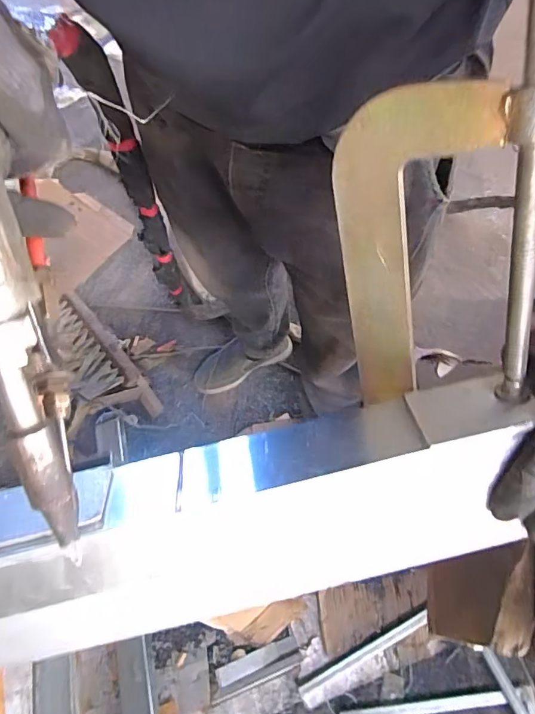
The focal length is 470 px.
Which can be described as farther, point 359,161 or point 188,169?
point 188,169

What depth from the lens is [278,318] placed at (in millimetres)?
1059

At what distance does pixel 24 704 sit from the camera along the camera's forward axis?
0.932 m

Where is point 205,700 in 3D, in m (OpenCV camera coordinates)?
(-0.121, 0.676, 0.963)

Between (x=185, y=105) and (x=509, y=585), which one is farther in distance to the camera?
(x=509, y=585)

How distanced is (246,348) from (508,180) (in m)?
0.746

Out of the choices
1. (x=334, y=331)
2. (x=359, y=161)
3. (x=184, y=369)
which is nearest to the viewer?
(x=359, y=161)

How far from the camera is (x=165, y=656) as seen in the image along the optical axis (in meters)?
1.006

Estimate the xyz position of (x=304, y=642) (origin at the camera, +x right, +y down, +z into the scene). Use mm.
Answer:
(77, 585, 992)

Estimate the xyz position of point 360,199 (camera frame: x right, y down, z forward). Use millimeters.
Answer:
(52, -89, 258)

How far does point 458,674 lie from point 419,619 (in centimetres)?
13.1

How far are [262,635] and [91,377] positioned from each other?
0.671 m

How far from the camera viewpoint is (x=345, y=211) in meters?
0.268

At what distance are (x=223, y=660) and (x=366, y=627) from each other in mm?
303

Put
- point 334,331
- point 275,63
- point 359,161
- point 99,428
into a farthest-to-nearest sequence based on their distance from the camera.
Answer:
1. point 99,428
2. point 334,331
3. point 275,63
4. point 359,161

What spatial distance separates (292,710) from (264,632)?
0.472 feet

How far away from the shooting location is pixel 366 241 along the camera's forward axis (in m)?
0.271

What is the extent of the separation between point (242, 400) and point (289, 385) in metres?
0.131

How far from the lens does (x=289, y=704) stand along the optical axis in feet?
3.152

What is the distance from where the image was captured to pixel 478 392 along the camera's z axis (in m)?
0.297

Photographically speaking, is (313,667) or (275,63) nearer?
(275,63)

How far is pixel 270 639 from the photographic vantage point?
39.42 inches

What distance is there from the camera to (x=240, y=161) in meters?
0.472
